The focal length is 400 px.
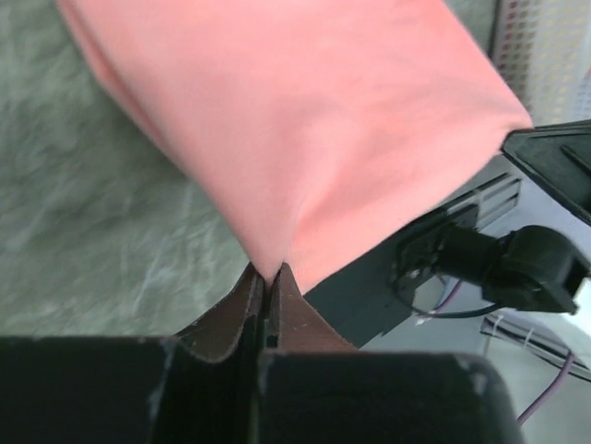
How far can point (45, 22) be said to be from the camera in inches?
6.47

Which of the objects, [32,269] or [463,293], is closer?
[32,269]

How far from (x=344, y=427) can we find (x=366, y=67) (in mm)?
236

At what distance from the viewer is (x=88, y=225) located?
0.200 meters

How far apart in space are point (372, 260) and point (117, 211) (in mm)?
262

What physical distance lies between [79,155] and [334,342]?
0.544ft

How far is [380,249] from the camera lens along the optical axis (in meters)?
0.407

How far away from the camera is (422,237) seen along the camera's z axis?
44.9 centimetres

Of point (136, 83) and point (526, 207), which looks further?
point (526, 207)

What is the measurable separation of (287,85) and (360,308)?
0.265 m

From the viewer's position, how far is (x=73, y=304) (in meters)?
0.205

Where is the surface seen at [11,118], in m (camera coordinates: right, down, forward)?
(-0.121, -0.044, 0.165)

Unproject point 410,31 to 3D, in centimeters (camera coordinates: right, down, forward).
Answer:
(7.4, -12.3, 25.8)

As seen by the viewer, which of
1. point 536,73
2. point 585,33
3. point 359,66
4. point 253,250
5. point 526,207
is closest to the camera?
point 253,250

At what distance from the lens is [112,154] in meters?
0.199

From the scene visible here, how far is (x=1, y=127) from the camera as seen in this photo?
164 millimetres

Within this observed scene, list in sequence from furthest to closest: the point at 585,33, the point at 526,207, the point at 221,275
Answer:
the point at 526,207
the point at 585,33
the point at 221,275

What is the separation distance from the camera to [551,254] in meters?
0.399

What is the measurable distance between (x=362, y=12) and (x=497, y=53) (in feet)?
0.941

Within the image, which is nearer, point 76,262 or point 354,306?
point 76,262

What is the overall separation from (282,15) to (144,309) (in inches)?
7.43

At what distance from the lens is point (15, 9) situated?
0.157 meters

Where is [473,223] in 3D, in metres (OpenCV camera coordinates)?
(0.251, 0.002, 0.561)
